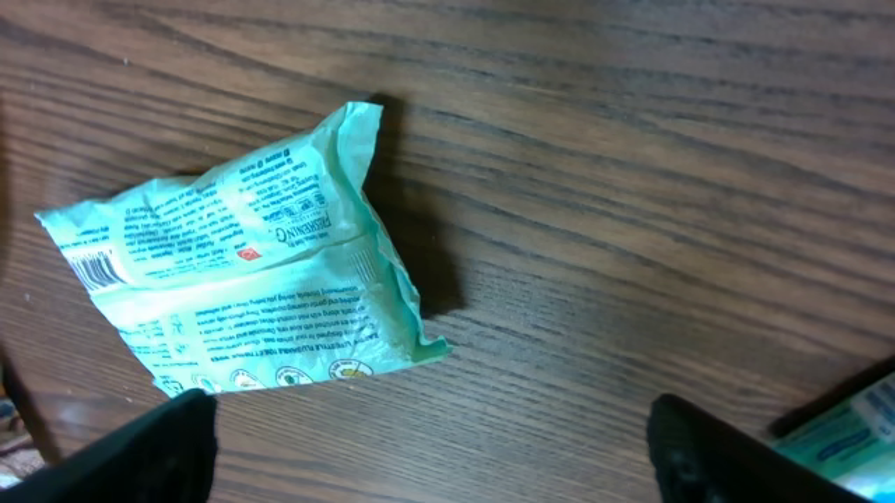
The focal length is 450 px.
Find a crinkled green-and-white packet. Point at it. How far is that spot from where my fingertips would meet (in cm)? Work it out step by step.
Where the fingertips would meet: pixel (442, 415), depth ≈ 9.5 cm
Crinkled green-and-white packet: pixel (238, 266), depth ≈ 12.8 cm
Ahead = object depth - fingertip depth = 12.8 - 9.5 = 3.3 cm
Right of the fingertips ≈ -5.8 cm
Down from the fingertips ≈ -3.0 cm
Total distance = √(ahead² + right² + down²) = √(3.3² + (-5.8)² + (-3.0)²) = 7.3 cm
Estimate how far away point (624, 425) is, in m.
0.154
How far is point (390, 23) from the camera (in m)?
0.118
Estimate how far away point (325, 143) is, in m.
0.108
